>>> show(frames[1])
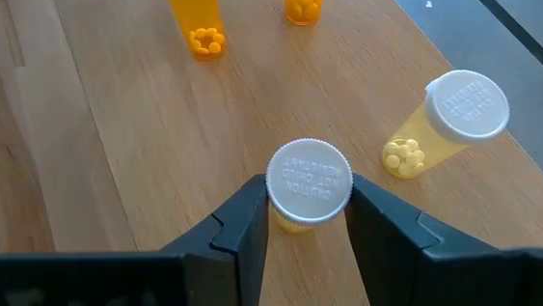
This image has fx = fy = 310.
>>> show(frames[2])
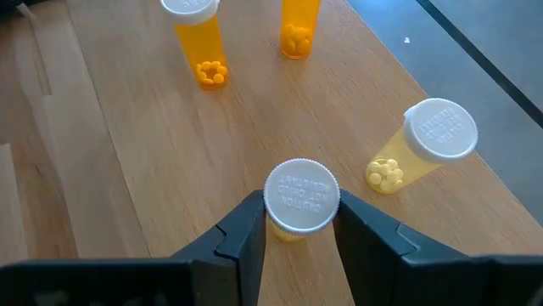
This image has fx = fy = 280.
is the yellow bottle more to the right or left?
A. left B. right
B

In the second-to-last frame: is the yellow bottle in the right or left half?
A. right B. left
A

